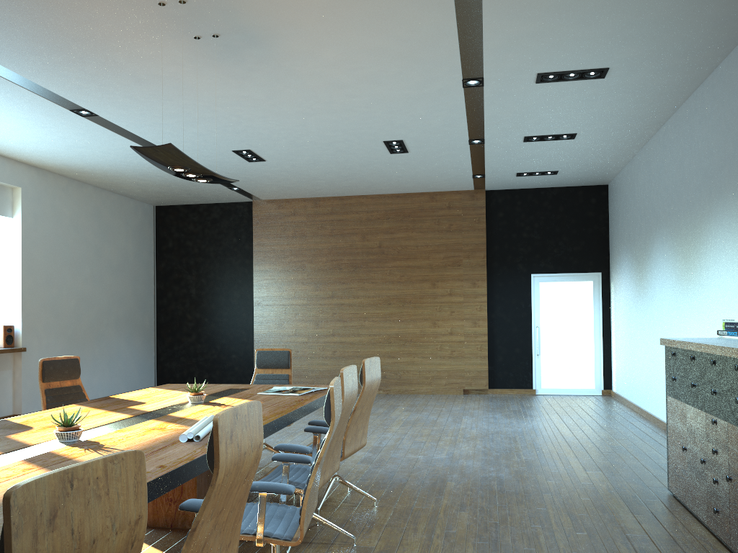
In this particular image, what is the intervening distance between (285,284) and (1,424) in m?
8.37

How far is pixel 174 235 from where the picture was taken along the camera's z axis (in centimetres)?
1274

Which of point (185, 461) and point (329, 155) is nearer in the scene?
point (185, 461)

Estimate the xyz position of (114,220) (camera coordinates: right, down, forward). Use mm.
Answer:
(-4564, -1533, 11469)

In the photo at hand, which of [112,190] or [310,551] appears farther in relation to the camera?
[112,190]

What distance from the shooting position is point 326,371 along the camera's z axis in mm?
12028

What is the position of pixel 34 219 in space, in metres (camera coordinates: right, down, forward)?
(-4.94, -1.27, 9.42)

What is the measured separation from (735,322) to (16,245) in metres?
9.00

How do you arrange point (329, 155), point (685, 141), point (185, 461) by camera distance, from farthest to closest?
point (329, 155), point (685, 141), point (185, 461)

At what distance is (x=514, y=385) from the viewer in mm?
11492

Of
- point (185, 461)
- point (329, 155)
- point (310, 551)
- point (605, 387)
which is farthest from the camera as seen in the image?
point (605, 387)

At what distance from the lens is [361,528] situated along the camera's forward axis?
4331 millimetres

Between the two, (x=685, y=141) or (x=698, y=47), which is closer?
(x=698, y=47)

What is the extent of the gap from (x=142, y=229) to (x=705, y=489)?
1086 centimetres

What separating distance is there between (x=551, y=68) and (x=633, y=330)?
4.96 m

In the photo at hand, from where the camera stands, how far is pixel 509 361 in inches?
453

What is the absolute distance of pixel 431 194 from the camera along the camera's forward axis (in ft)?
38.4

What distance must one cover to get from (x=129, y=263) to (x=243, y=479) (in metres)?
10.5

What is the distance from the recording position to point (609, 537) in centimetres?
409

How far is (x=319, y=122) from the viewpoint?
747cm

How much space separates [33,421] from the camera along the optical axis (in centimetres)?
403

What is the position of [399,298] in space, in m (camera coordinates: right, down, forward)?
(0.57, -0.14, 11.79)

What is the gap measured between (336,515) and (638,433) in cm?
455
